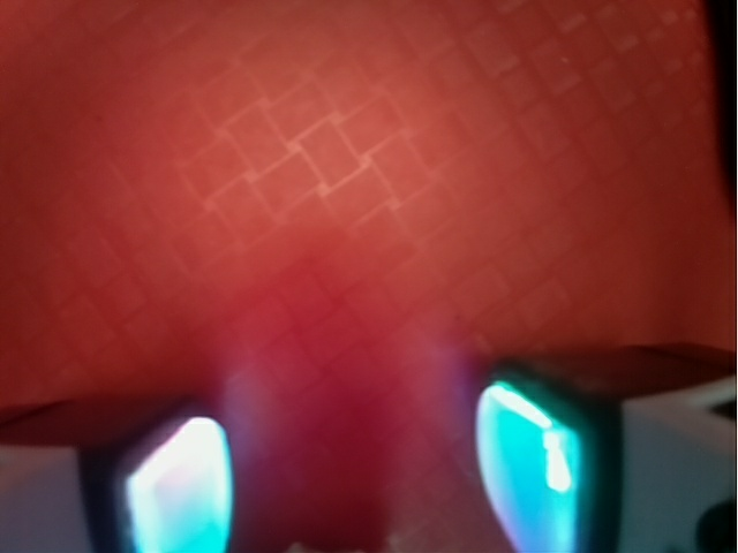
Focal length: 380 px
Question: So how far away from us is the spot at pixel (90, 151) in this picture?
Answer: ~7.0 cm.

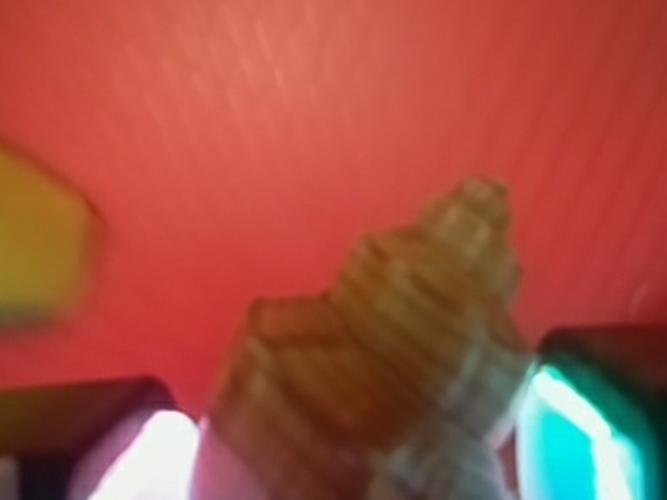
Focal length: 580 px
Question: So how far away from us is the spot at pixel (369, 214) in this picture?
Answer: ~13.3 cm.

